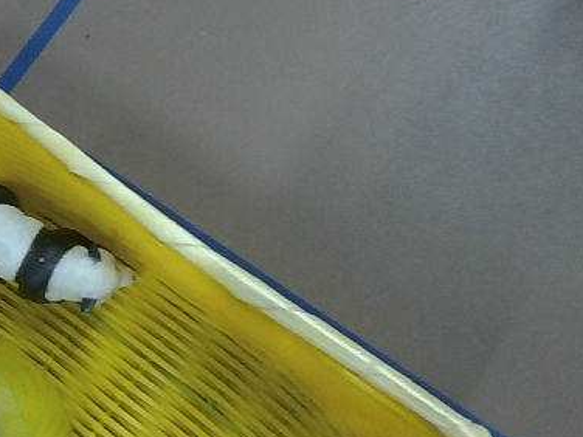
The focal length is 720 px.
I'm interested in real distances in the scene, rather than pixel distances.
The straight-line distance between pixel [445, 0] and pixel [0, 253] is 0.225m.
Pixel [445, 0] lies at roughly 0.330m from the camera.
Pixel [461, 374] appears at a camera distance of 0.311m.
